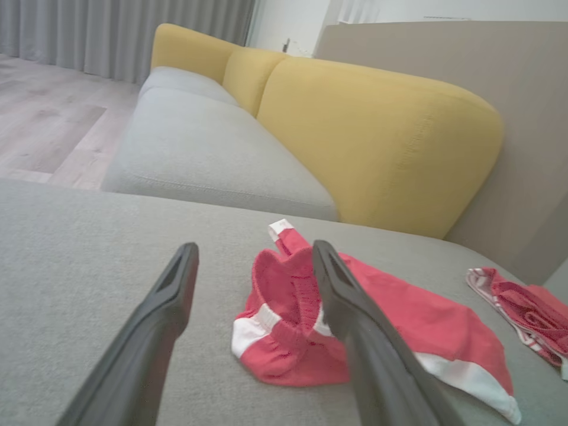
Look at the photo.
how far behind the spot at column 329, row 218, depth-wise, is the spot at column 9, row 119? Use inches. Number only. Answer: 22.9
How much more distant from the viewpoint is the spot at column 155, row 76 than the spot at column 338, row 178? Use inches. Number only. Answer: 36.2
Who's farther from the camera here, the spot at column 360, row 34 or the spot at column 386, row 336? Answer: spot at column 360, row 34
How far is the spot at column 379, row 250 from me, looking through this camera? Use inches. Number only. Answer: 19.3
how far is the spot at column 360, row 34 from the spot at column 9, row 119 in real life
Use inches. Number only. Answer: 71.8
